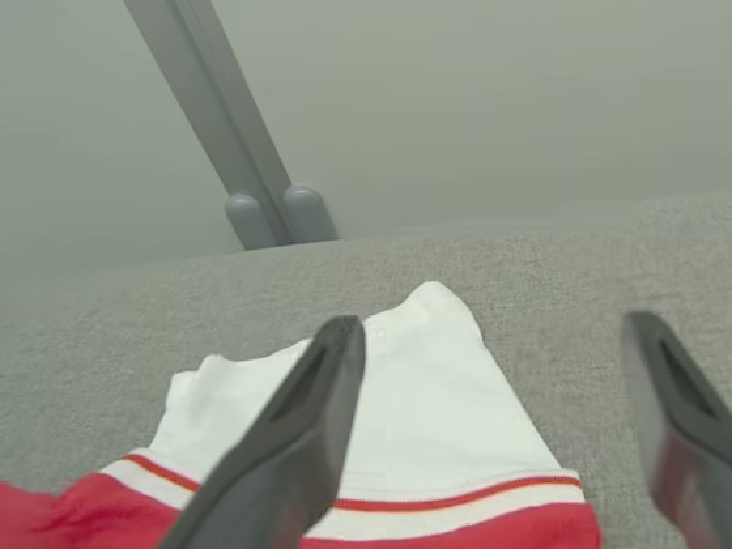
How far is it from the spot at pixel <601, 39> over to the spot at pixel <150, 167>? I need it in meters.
0.462 meters.
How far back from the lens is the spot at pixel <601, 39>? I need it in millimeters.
518 millimeters.
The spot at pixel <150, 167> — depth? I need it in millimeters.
704 millimeters.
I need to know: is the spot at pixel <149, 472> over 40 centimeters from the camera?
No.
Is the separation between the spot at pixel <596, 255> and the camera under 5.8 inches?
No.
